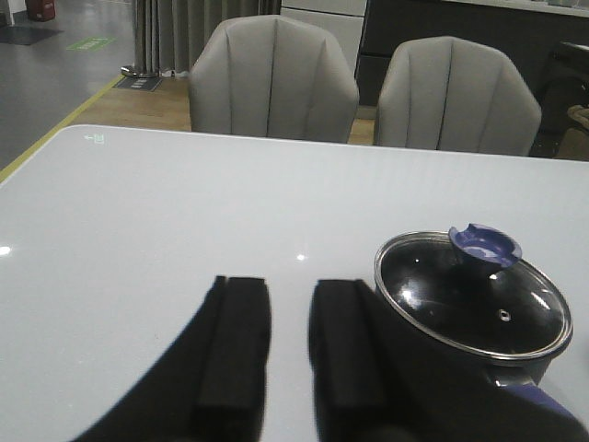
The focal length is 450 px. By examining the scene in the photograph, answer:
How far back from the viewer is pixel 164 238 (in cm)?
57.9

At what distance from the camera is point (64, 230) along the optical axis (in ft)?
1.864

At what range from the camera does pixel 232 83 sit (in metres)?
1.289

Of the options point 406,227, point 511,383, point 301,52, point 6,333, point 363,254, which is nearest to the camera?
point 511,383

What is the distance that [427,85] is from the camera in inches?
52.61

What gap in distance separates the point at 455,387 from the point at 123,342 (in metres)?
0.409

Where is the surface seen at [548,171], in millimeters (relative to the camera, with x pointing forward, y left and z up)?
(920, -511, 58)

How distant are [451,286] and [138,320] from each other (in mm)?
300

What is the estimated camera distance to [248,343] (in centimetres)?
9.2

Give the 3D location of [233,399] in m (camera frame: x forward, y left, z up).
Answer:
(0.077, 0.011, -0.034)

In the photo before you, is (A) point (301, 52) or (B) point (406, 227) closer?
(B) point (406, 227)

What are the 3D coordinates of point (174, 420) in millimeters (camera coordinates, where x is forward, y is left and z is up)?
(72, 19, -35)

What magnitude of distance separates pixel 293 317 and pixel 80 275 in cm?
23.8

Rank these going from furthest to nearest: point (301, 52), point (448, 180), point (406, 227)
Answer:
point (301, 52)
point (448, 180)
point (406, 227)

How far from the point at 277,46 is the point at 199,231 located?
0.869 metres

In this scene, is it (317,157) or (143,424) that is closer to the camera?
(143,424)

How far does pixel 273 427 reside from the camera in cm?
36.8

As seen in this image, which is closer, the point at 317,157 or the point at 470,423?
the point at 470,423

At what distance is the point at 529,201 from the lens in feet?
2.596

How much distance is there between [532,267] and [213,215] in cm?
40.2

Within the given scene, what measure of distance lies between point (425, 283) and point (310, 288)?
0.513ft

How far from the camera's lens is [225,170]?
0.767 meters

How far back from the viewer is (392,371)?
8.5 cm
